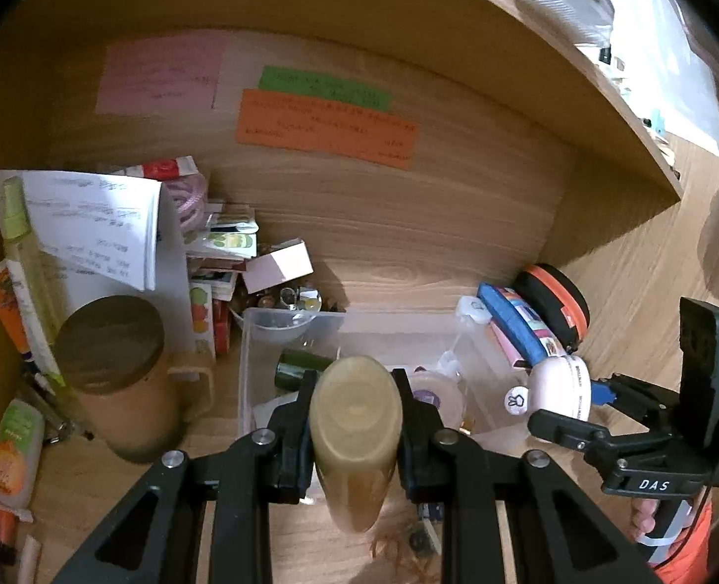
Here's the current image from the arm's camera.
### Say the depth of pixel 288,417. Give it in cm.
9

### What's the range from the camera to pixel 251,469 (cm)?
6

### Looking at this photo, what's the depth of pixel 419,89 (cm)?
30

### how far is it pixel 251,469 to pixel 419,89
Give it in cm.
38

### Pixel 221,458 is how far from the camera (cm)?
6

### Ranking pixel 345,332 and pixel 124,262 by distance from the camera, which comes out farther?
pixel 345,332

